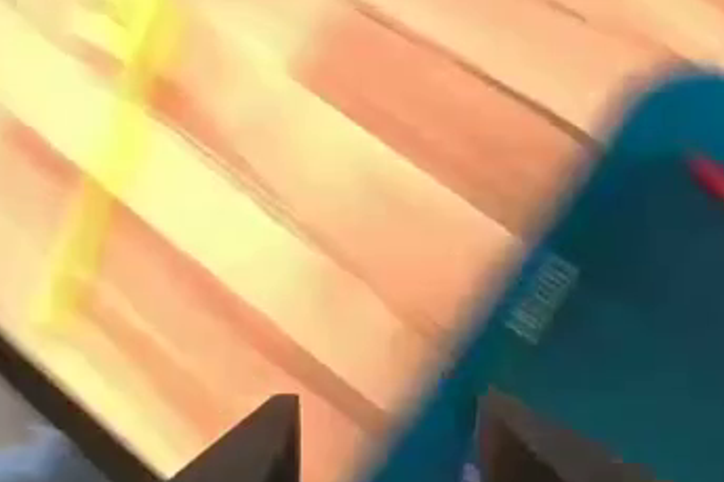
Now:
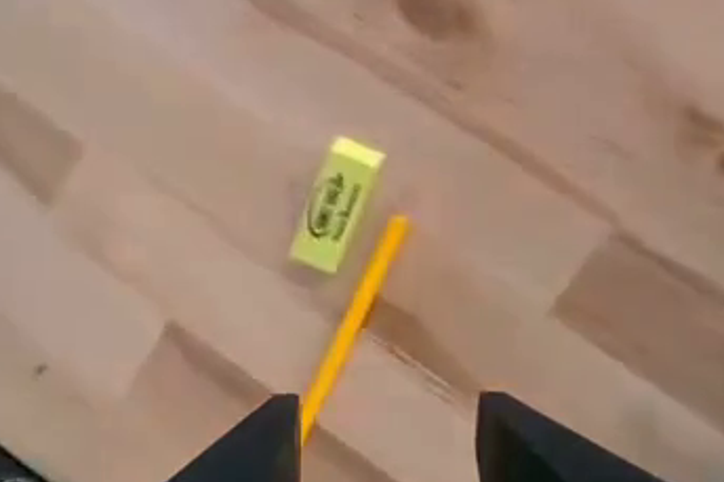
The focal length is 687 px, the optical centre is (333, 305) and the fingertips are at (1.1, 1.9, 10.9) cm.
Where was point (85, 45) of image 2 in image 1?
out of view
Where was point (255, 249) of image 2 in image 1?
[61, 37]
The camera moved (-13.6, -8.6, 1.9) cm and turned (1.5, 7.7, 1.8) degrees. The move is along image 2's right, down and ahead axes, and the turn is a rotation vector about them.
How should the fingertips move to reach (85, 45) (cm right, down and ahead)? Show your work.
Same point in image 1: out of view, so can't triangulate
Depth ≈ 27.4 cm
Right of the camera ≈ -10.0 cm
Down from the camera ≈ -10.5 cm
Offset = (right, down, depth) - fingertips = (-10.0, -10.5, 27.4) - (1.1, 1.9, 10.9) = (-11.1, -12.4, 16.5) cm
Between the fingers? no
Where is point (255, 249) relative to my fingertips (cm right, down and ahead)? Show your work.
Same point in image 1: (61, 37)
Lens distortion: small
Corrected for the turn = (61, 37) rotated by (-1.5, -7.7, -1.8) degrees = (-58, 51)
Disparity in x = -58 - 255 = -313 px
Pixels from centre = -58 - 333 = -391 px
Depth = (focal length × move right - pixels from centre × move ahead) / disparity = (687 × (-13.6) - (-391) × 1.9) / (-313) = (-9343.2 - (-742.9)) / (-313) = -8600.3 / (-313) = 27.5 cm
Right of the camera = (x - centre x) × depth / focal length = (255 - 333) × 27.5 / 687 = -3.1 cm
Down from the camera = (y - centre y) × depth / focal length = (249 - 305) × 27.5 / 687 = -2.2 cm
Offset = (right, down, depth) - fingertips = (-3.1, -2.2, 27.5) - (1.1, 1.9, 10.9) = (-4.2, -4.1, 16.6) cm
Between the fingers? no
